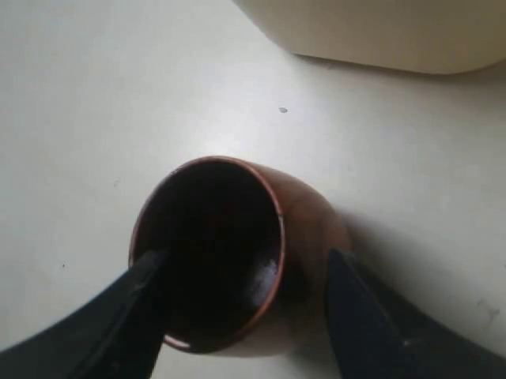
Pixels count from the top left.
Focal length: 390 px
How far is the cup in front of your fingers, counting only the direction they point?

6.8 cm forward.

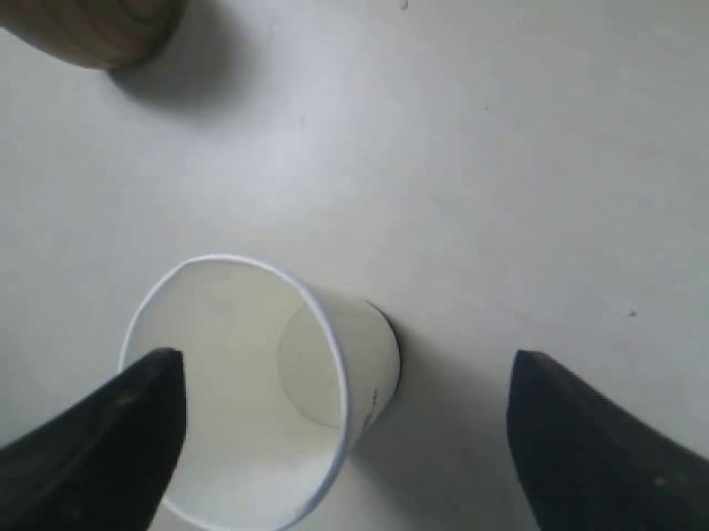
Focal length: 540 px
How far is the cup at 291,360 in front of your fingers, counting only the direction they point?

9.6 cm forward.

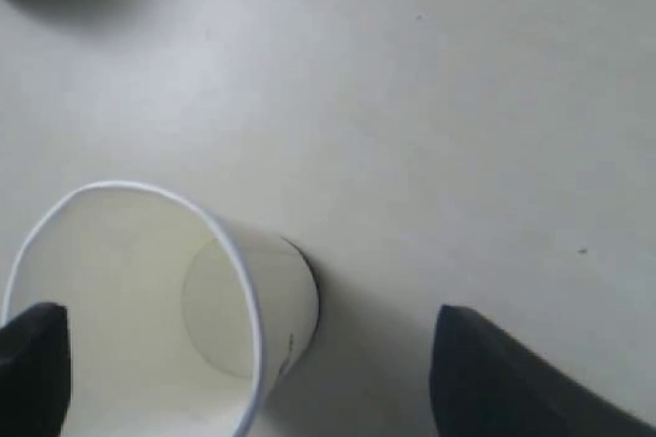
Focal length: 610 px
How far is the cup at 191,303 in front of your fingers, counting only the direction they point?

9.8 cm forward.

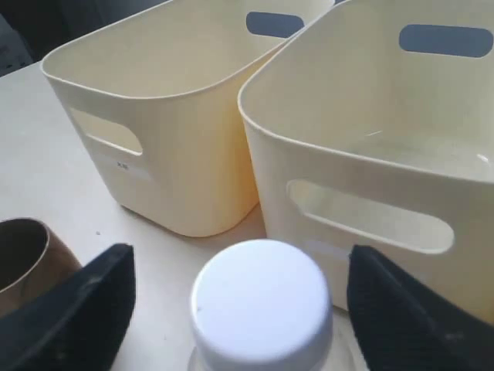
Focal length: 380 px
How far is the cup at 38,270 in front of your fingers, counting only the direction they point?

9.0 cm forward.

